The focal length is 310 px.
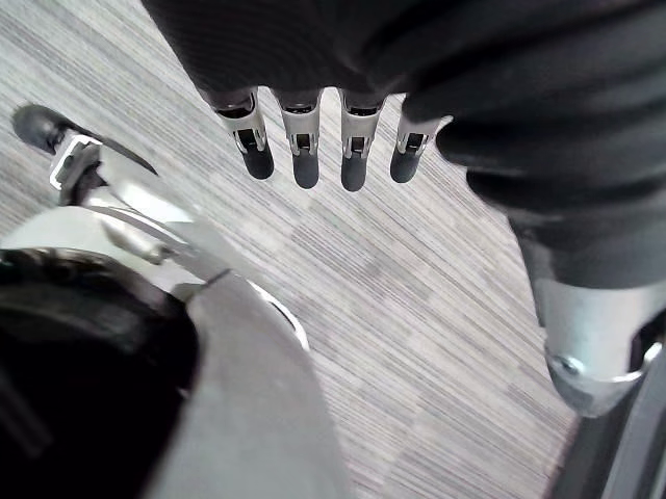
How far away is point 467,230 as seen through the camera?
78.0 centimetres

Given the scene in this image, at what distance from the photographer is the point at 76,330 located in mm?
91

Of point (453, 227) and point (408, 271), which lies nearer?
point (408, 271)

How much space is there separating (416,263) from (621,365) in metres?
0.635

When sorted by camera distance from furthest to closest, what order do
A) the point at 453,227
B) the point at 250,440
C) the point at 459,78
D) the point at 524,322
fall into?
the point at 524,322 > the point at 453,227 > the point at 250,440 > the point at 459,78

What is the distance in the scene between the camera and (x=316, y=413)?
115 millimetres

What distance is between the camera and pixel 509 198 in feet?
0.241

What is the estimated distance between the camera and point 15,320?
0.084m

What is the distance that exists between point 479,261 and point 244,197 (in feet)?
1.873

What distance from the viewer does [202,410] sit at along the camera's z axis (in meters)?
0.086

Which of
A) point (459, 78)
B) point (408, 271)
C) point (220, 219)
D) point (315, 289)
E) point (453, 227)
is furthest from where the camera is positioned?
point (453, 227)

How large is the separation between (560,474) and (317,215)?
938 millimetres

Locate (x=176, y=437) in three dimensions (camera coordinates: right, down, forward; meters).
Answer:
(-0.041, 0.044, 0.078)

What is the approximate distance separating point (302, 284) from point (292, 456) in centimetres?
54.0

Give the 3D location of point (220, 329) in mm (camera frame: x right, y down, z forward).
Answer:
(-45, 26, 116)

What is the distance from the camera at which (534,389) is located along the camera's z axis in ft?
2.731

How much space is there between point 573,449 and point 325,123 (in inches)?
41.21

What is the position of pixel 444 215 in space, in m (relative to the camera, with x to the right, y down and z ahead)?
(0.242, -0.103, 0.755)

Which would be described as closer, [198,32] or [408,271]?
[198,32]

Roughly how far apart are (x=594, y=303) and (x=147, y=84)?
676mm

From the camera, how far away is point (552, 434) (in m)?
0.844

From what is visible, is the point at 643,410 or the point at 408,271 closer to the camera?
the point at 408,271

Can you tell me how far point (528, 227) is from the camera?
0.075 metres
